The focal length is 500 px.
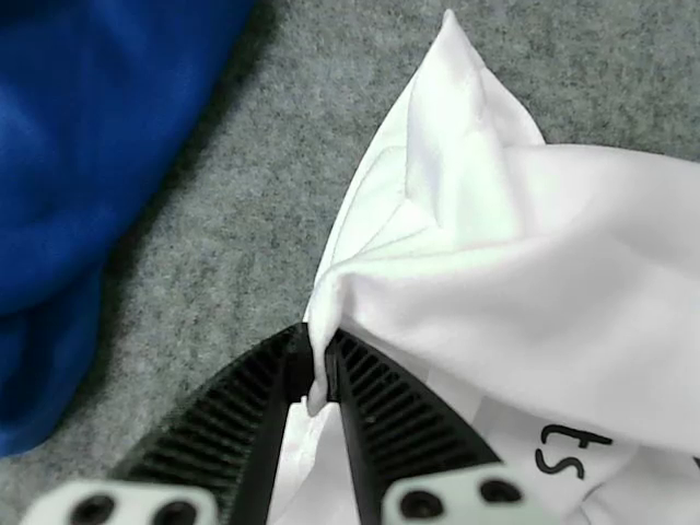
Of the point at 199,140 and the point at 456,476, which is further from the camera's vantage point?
the point at 199,140

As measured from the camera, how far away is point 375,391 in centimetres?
10.3

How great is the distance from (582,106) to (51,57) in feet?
0.52

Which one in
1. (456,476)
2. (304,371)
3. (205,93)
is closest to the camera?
(456,476)

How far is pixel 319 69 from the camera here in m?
0.17

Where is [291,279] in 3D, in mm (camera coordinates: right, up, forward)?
(-14, -7, 159)

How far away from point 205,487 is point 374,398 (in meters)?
0.04

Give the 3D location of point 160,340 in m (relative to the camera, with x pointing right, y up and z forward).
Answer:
(-0.056, -0.027, 0.159)

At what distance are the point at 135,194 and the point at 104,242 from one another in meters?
0.02

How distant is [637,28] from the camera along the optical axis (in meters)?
0.17

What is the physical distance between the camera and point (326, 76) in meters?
0.17

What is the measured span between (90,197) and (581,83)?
0.516ft

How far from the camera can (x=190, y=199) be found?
0.536ft

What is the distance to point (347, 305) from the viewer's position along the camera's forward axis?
0.439 ft

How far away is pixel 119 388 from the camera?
157mm

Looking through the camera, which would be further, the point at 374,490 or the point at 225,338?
the point at 225,338

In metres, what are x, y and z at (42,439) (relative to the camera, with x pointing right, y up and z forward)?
(-0.088, -0.055, 0.149)

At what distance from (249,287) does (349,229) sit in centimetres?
3.8

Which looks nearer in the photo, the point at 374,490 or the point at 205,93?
the point at 374,490

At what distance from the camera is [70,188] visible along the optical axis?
0.14 meters

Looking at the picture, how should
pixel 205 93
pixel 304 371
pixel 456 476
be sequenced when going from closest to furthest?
1. pixel 456 476
2. pixel 304 371
3. pixel 205 93

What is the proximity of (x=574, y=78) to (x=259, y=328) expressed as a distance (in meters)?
0.13

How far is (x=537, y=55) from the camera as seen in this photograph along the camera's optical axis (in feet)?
0.55
